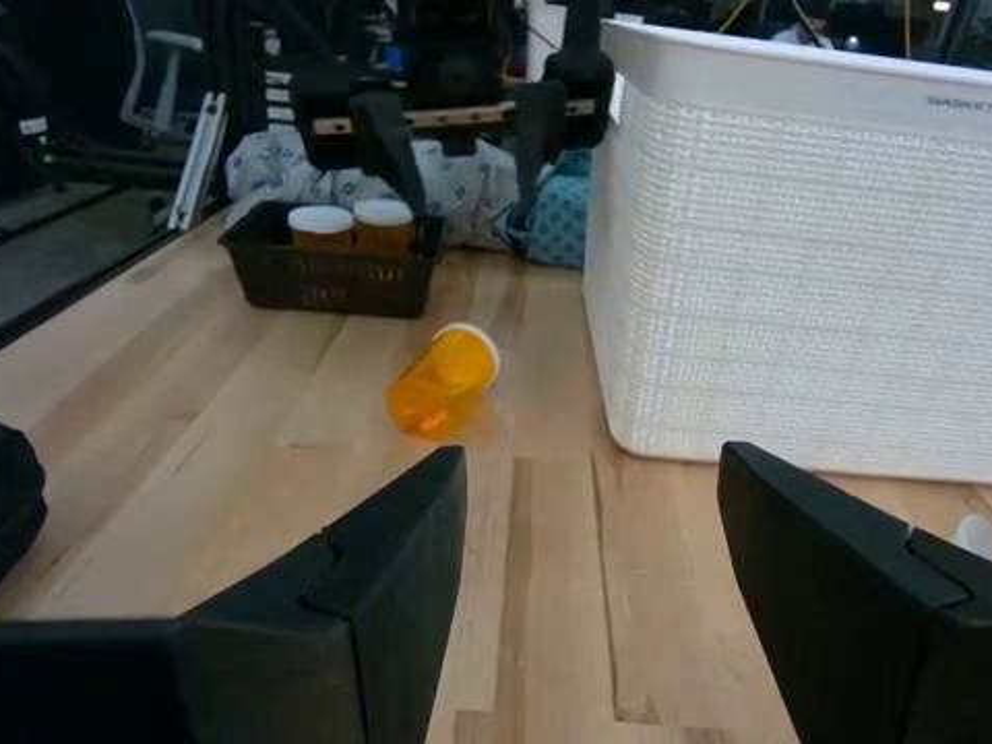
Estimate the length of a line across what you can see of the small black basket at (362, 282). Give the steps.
Real span: about 14.5 cm
Opposite edges: (227, 251), (433, 270)
Span in the image = sqrt((433 - 227)^2 + (270 - 251)^2) = 207 px
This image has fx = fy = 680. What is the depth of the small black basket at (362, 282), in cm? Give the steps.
Distance = focal length * real span / span in the image = 680 * 14.5 / 207 = 47.6 cm
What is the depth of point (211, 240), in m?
0.613
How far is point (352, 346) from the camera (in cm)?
46.7
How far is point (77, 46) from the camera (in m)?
2.710
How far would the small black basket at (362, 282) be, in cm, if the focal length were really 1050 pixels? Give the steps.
Distance = focal length * real span / span in the image = 1050 * 14.5 / 207 = 73.6 cm
